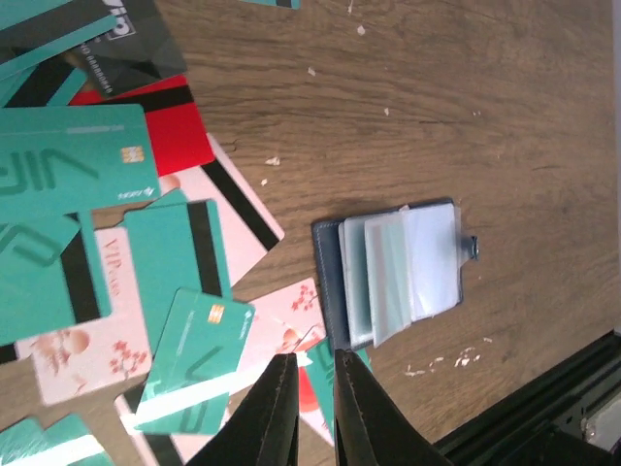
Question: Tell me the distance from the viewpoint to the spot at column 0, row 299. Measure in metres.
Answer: roughly 0.184 metres

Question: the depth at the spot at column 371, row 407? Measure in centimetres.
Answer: roughly 6.4 centimetres

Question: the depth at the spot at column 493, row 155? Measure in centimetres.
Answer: roughly 39.9 centimetres

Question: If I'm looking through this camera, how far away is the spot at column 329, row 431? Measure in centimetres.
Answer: roughly 29.2 centimetres

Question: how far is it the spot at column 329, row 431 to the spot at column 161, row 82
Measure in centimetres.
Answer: roughly 27.1 centimetres

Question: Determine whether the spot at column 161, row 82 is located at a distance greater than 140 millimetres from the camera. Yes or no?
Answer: yes

